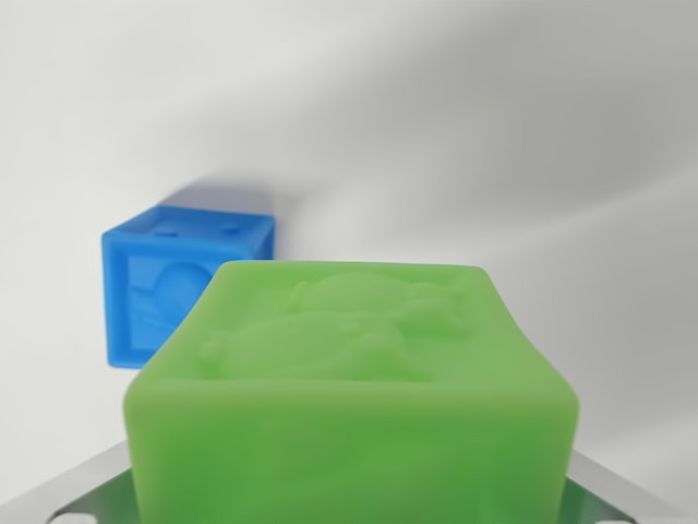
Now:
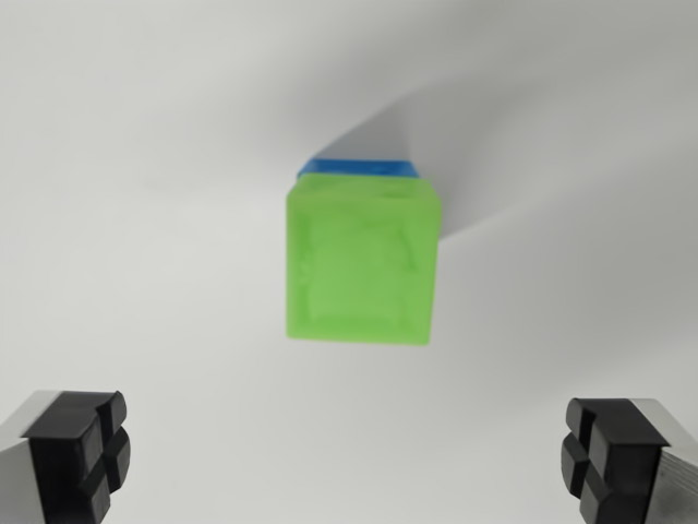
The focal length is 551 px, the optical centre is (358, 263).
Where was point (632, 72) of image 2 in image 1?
[528, 133]
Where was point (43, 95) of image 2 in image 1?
out of view
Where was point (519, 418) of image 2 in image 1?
hidden
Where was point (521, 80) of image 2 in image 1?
[402, 133]
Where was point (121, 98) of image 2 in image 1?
out of view
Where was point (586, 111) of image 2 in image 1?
[475, 174]
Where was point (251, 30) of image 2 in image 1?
[83, 52]
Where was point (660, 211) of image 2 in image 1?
[558, 290]
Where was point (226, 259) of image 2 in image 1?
[59, 312]
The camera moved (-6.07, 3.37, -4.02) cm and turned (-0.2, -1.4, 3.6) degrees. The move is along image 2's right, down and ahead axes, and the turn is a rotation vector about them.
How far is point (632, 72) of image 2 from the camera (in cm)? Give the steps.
Match in image 1: (528, 133)
Lens distortion: small
With the camera's turn undone = (528, 133) rotated by (0.2, 1.4, -3.6) degrees = (534, 119)
Disparity in x = 534 - 632 = -98 px
Pixels from centre = 534 - 358 = 176 px
Depth = (focal length × move right - pixels from centre × move ahead) / disparity = (551 × (-6.07) - 176 × (-4.02)) / (-98) = (-3344.57 - (-707.52)) / (-98) = -2637.05 / (-98) = 26.9 cm
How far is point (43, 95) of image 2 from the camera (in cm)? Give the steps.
Match in image 1: out of view, so can't triangulate
Depth ≈ 28.4 cm
